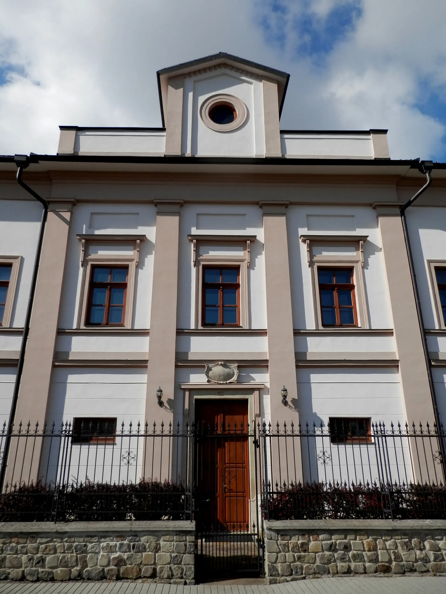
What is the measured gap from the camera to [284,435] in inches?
294

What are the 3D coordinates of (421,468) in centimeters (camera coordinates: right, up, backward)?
(417, -363, -947)

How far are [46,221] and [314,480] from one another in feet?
29.3

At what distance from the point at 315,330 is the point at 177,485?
465cm

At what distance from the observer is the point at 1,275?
1136 centimetres

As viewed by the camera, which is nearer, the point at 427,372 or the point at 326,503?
the point at 326,503

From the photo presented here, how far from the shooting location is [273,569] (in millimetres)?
6863

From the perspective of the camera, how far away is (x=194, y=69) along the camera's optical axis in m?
13.4

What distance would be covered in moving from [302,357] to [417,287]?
3.55 m

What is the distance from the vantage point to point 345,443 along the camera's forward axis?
368 inches

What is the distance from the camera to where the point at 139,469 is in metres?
9.34

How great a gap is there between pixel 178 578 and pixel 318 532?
2239 mm

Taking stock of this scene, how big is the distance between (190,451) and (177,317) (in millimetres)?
3128

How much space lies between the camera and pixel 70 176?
12.0 metres

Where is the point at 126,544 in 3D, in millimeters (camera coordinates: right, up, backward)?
(-1480, -3784, -6855)

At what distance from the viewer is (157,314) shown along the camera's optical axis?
34.9ft

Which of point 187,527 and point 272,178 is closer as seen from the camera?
point 187,527

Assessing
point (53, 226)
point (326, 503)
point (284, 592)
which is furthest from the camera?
point (53, 226)

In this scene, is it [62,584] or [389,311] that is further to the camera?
[389,311]

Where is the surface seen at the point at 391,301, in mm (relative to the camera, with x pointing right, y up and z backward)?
(4112, -122, -10945)

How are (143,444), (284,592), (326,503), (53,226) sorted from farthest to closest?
1. (53,226)
2. (143,444)
3. (326,503)
4. (284,592)

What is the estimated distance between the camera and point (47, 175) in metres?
12.0

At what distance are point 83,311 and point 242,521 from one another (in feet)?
19.4
